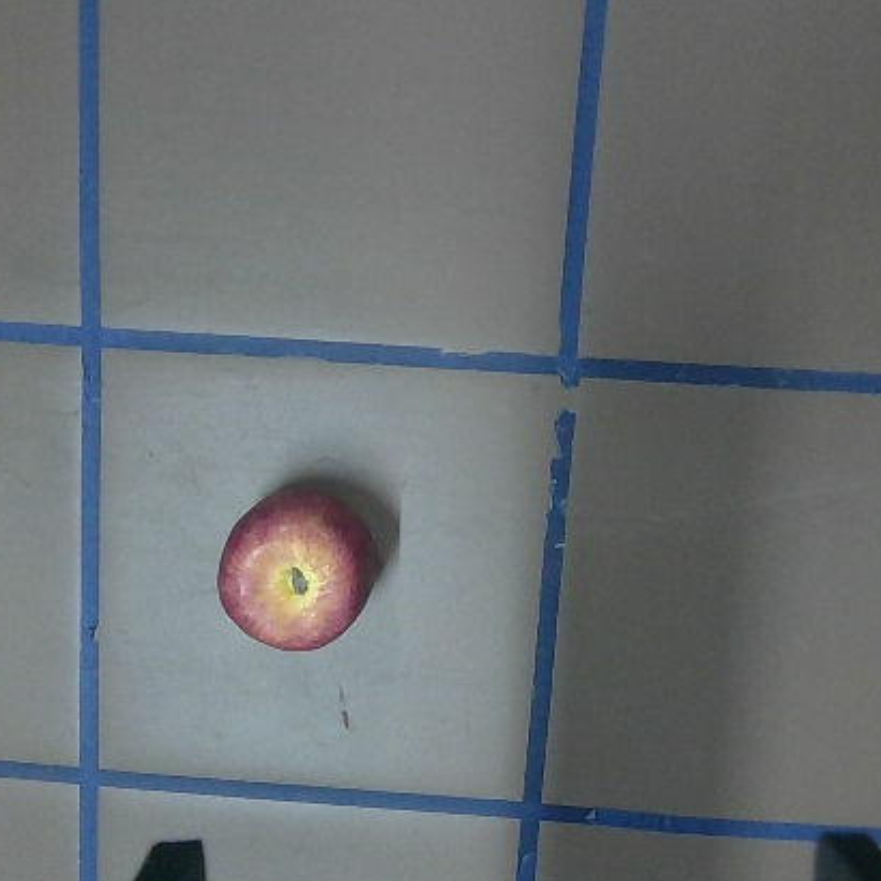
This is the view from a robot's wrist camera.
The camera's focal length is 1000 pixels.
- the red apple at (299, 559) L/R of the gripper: Left.
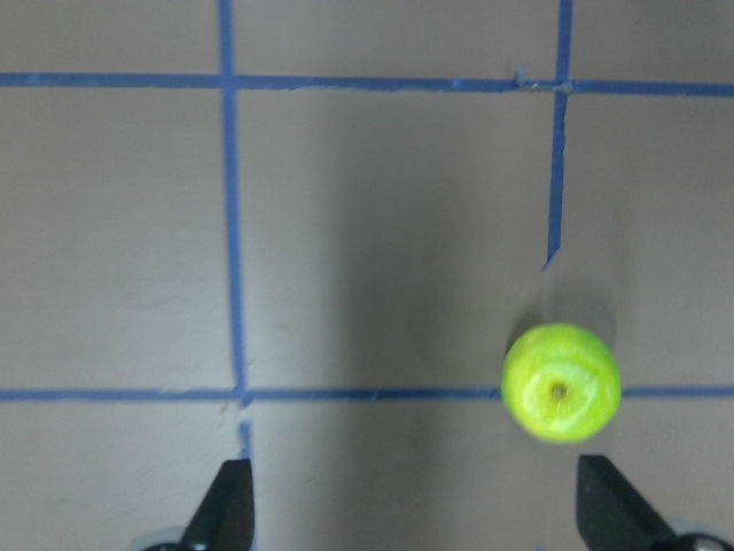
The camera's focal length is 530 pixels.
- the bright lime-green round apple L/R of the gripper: Right.
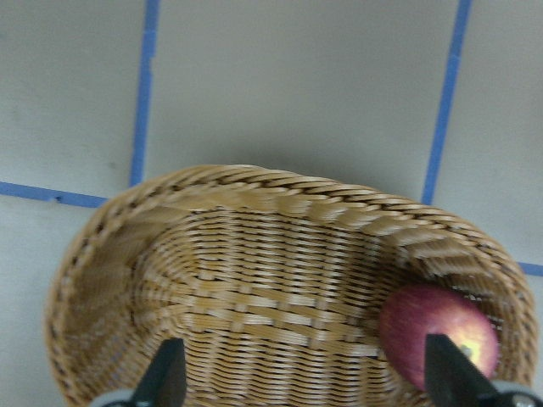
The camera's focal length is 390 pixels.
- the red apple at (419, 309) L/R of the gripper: Right.
